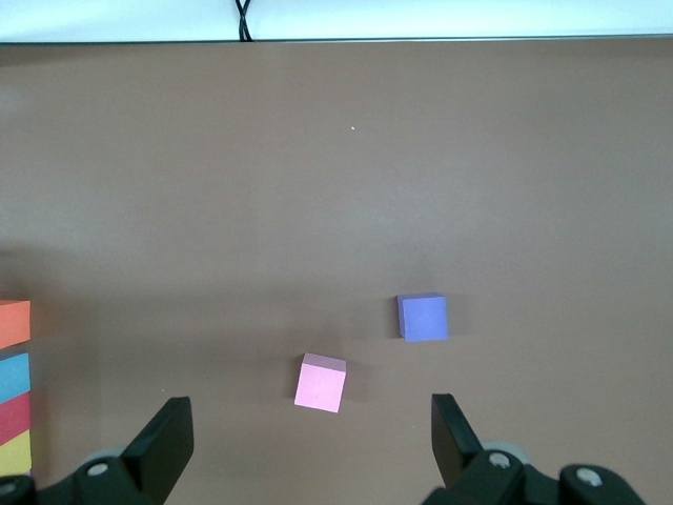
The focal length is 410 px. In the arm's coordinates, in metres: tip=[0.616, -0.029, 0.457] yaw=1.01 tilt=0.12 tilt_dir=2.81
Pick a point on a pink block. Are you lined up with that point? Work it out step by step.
Pink block: pixel (323, 374)
Spot straight below the gripper: (337, 292)
Error right in the picture ≈ -0.020 m
Error up in the picture ≈ -0.109 m
Picture right, in the arm's axes = (cos(yaw), sin(yaw)) = (cos(1.01), sin(1.01)) = (0.532, 0.847)
Picture up, in the arm's axes = (-sin(yaw), cos(yaw)) = (-0.847, 0.532)
Move = error right × picture right + error up × picture up = -0.020 × (0.532, 0.847) + (-0.109) × (-0.847, 0.532) = (0.082, -0.075) m
Target = tip + move = (0.616, -0.029) + (0.082, -0.075) = (0.698, -0.104) m
Length of the move = √(0.082² + (-0.075)²) = 0.111 m
Lined up (within 0.02 m)? 0.111 ≥ 0.02, so no
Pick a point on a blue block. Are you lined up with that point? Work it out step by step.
Blue block: pixel (424, 321)
Spot straight below the gripper: (337, 292)
Error right in the picture ≈ 0.121 m
Error up in the picture ≈ -0.036 m
Picture right, in the arm's axes = (cos(yaw), sin(yaw)) = (cos(1.01), sin(1.01)) = (0.532, 0.847)
Picture up, in the arm's axes = (-sin(yaw), cos(yaw)) = (-0.847, 0.532)
Move = error right × picture right + error up × picture up = 0.121 × (0.532, 0.847) + (-0.036) × (-0.847, 0.532) = (0.095, 0.083) m
Target = tip + move = (0.616, -0.029) + (0.095, 0.083) = (0.711, 0.054) m
Length of the move = √(0.095² + 0.083²) = 0.126 m
Lined up (within 0.02 m)? 0.126 ≥ 0.02, so no
